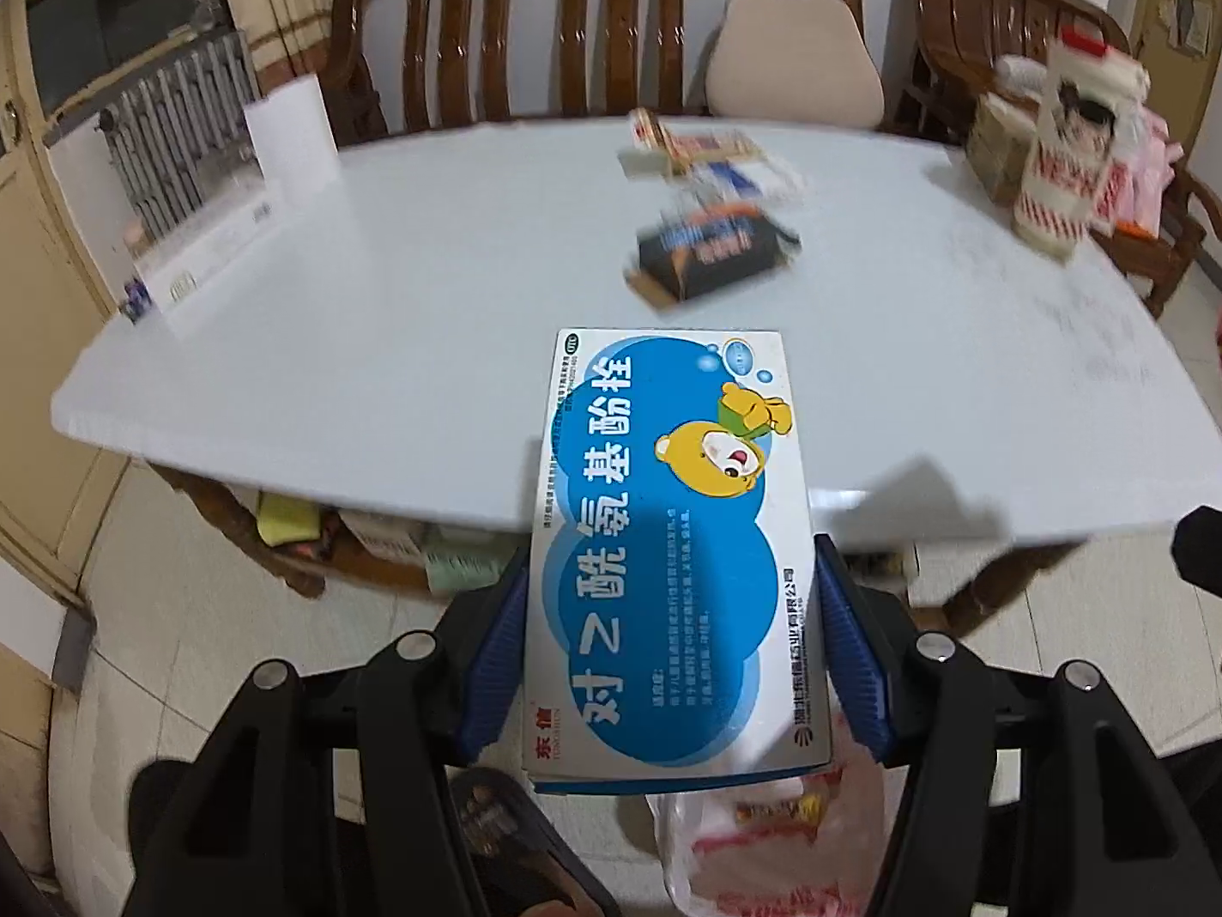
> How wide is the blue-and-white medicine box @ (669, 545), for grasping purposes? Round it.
About 6 cm
